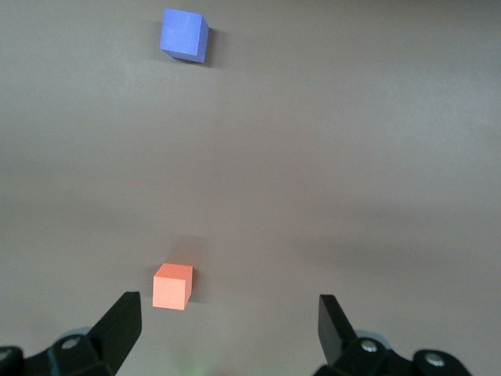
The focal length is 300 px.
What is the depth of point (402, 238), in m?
0.589
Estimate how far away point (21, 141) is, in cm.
57.1
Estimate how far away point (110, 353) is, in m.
0.118
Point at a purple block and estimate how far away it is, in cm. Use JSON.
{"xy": [185, 35], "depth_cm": 46.9}
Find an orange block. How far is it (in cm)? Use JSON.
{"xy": [172, 287], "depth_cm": 56.2}
